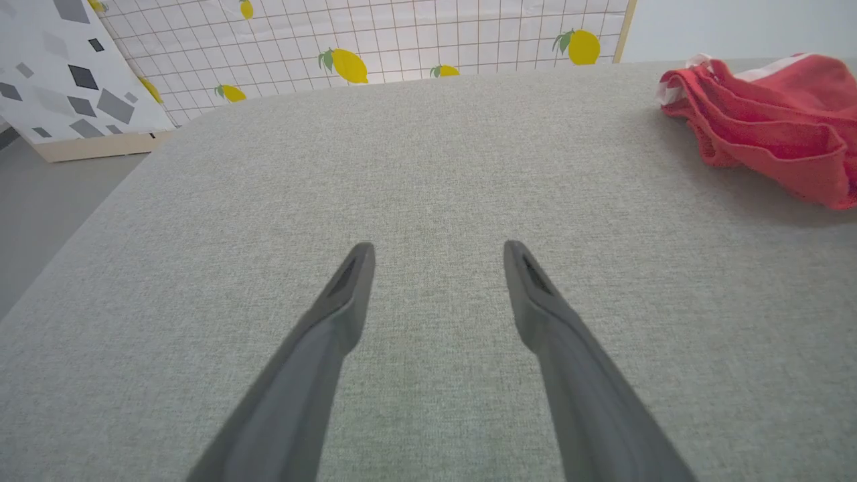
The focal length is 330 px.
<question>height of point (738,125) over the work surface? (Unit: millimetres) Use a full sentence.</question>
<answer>Measured up from the work surface, point (738,125) is at 31 mm.</answer>
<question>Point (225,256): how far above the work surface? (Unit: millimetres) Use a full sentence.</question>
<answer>Measured up from the work surface, point (225,256) is at 0 mm.</answer>
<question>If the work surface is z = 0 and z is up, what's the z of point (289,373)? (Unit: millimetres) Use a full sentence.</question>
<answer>Point (289,373) is 94 mm above the work surface.</answer>
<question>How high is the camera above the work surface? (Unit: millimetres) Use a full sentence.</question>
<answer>The camera is 157 mm above the work surface.</answer>
